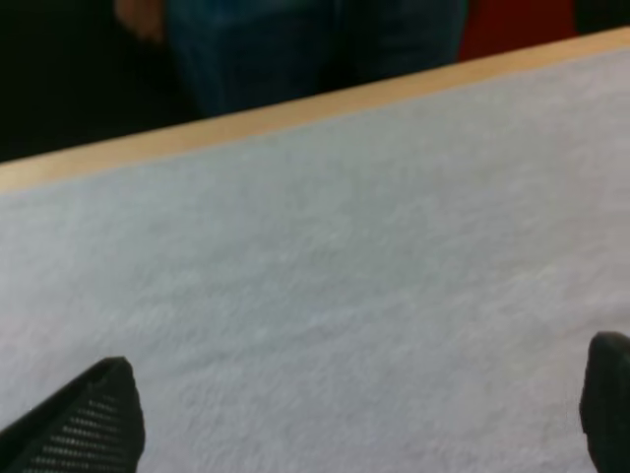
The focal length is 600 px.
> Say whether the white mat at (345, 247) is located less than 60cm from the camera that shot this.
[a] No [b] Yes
[b]
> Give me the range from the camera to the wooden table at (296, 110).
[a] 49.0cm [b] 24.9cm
[a]
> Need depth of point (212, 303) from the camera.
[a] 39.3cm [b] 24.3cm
[a]
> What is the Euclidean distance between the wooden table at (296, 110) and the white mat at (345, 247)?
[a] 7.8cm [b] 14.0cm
[b]
